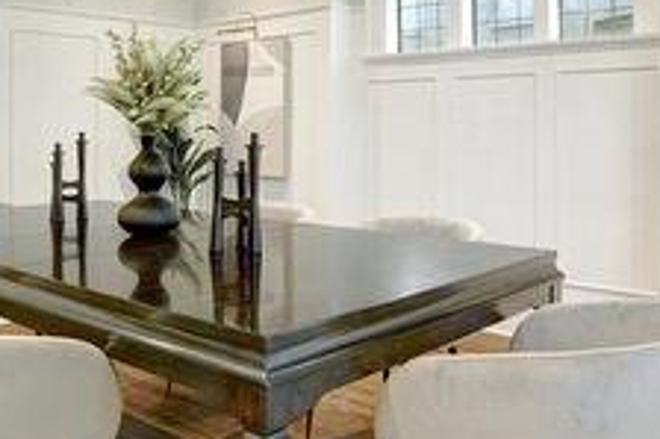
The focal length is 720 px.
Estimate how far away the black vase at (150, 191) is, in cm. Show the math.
Edges: (148, 131), (148, 237)
Actual size ≈ 35.5 cm
Size in pixels = 237 - 131 = 106 px
Distance from the camera = focal length · actual size / size in pixels = 720 · 35.5 / 106 = 241.1 cm
